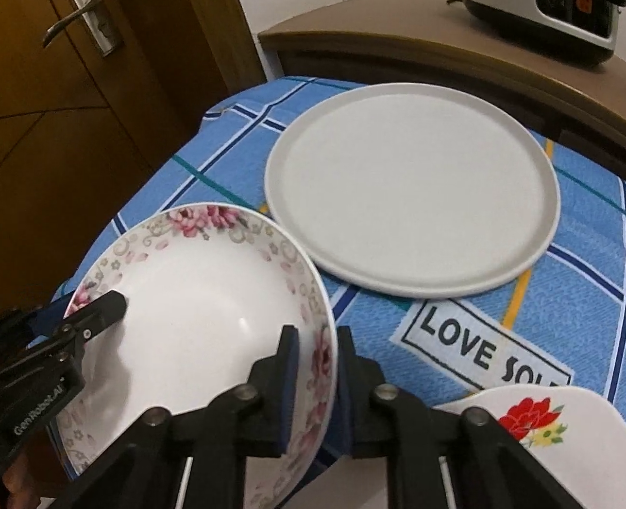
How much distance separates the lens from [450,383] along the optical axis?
0.11m

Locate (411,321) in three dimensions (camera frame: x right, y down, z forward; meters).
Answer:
(0.046, 0.031, 0.133)

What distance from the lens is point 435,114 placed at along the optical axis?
21.1 centimetres

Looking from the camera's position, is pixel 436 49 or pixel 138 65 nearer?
pixel 436 49

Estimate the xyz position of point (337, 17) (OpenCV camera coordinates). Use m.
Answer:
(0.034, -0.324, 0.311)

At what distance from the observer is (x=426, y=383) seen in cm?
11.5

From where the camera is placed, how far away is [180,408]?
0.13 meters

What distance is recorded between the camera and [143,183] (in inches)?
19.64

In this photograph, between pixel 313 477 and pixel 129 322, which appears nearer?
pixel 313 477

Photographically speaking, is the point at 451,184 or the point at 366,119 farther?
the point at 366,119

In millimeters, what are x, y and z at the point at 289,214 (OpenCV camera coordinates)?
(-14, -24, 180)

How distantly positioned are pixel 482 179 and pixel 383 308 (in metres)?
0.11

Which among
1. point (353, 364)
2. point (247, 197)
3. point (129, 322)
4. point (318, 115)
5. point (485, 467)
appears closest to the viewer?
point (485, 467)

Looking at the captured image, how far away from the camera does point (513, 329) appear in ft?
0.39

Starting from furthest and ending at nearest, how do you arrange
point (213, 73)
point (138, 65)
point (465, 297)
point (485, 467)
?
point (138, 65)
point (213, 73)
point (465, 297)
point (485, 467)

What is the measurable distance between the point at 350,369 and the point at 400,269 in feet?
0.23

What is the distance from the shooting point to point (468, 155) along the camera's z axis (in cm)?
18.2

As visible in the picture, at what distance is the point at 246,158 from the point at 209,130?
2.83 inches

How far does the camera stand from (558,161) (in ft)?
0.54

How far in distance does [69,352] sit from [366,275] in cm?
15.5

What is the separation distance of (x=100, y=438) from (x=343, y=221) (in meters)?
0.20

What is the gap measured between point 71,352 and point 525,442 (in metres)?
0.20

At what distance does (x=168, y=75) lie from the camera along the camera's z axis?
392 mm
